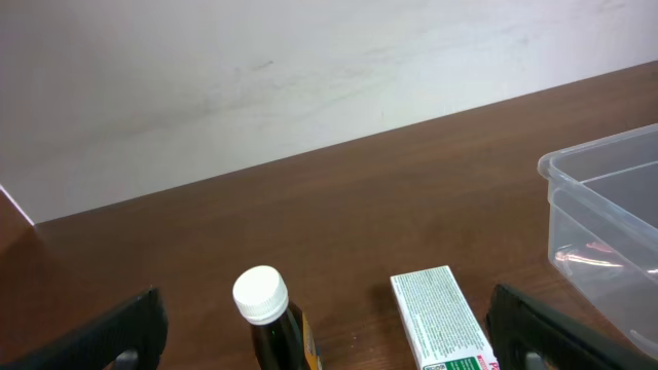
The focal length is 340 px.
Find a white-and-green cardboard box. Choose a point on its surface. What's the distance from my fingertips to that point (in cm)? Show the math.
Where the fingertips would meet: pixel (326, 304), depth ≈ 9.5 cm
White-and-green cardboard box: pixel (448, 343), depth ≈ 22.8 cm
Forward = object depth - fingertip depth = 22.8 - 9.5 = 13.3 cm
Right of the fingertips ≈ 8.3 cm
Down from the fingertips ≈ 7.5 cm
Straight-line distance = sqrt(forward^2 + right^2 + down^2) = sqrt(13.3^2 + 8.3^2 + 7.5^2) = 17.4 cm
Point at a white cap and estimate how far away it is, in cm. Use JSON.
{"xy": [259, 287], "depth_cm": 17.4}
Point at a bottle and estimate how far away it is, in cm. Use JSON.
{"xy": [282, 337], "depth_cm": 18.4}
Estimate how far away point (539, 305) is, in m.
0.077
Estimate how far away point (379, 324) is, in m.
0.286
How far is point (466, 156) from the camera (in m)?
0.491
